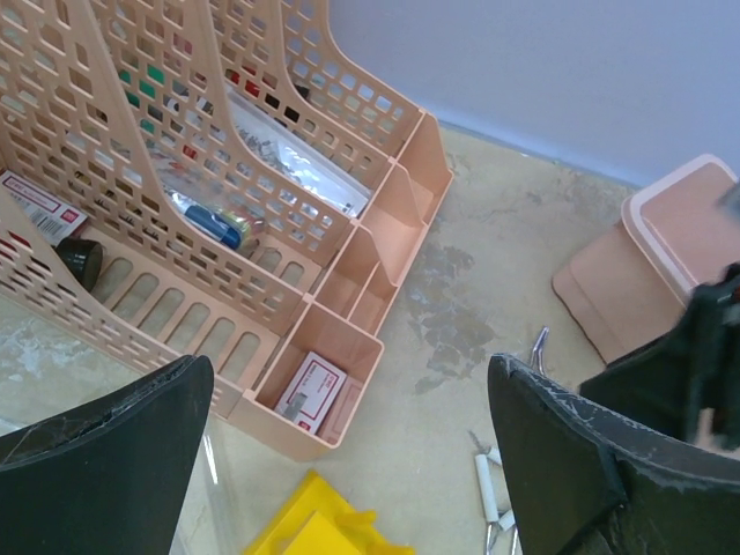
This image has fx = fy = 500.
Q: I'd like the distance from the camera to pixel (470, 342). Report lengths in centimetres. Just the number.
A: 49.5
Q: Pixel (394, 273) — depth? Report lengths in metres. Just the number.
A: 0.458
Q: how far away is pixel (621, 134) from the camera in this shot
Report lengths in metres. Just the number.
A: 0.661
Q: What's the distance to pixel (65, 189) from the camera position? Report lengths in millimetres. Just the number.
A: 370
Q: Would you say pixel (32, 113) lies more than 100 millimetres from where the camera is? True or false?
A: true
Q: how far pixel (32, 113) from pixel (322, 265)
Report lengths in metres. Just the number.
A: 0.241
